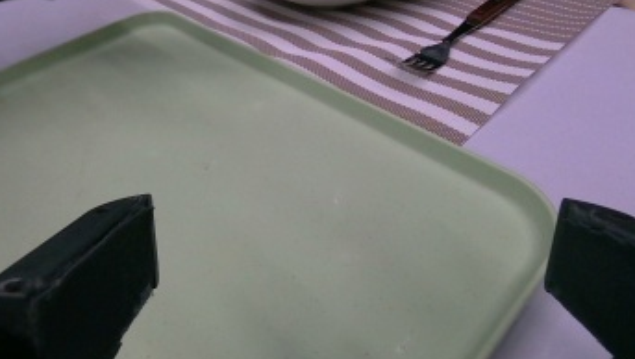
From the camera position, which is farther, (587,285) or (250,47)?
(250,47)

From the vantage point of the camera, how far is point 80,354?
0.207ft

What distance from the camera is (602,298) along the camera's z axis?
7.3 centimetres

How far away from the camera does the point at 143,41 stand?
0.345m

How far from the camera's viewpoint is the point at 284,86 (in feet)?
0.914

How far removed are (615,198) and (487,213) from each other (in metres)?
0.064

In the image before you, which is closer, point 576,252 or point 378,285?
point 576,252

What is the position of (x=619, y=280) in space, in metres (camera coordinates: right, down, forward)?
(0.051, 0.017, 0.069)

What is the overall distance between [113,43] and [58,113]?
9.7 cm

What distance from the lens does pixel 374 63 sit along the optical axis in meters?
0.292

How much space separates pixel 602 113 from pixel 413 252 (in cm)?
15.3

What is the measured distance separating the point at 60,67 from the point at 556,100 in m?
0.373

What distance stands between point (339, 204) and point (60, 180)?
0.169m

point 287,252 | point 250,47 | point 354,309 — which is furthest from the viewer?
point 250,47

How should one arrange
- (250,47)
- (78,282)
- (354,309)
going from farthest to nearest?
(250,47), (354,309), (78,282)

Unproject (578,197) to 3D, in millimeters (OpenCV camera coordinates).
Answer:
(128, 9, 199)

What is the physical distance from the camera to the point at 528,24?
1.019 ft

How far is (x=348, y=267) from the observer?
7.14 inches

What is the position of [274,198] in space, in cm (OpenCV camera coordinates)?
(-2.3, 1.0, 21.2)

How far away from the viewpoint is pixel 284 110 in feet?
0.856

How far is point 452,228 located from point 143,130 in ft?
0.654

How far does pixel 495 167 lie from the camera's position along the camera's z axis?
20.2 centimetres

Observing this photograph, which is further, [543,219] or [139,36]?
[139,36]
